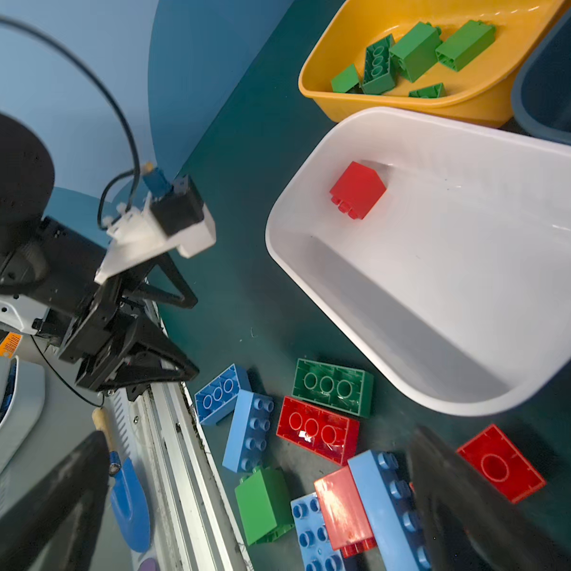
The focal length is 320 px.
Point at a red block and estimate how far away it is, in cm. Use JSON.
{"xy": [495, 457], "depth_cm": 18.5}
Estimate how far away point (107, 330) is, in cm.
23.3
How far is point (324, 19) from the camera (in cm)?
55.1
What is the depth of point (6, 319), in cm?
43.3
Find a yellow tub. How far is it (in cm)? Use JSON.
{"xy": [476, 102], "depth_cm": 25.0}
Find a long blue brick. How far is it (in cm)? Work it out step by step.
Location: (247, 438)
Opposite edges: (230, 428), (266, 437)
Size in the image = sqrt((266 - 230)**2 + (437 - 428)**2) = 37 px
Real size ~ 3.6 cm
Distance = focal length * real size / size in the image = 320 * 3.6 / 37 = 31.1 cm
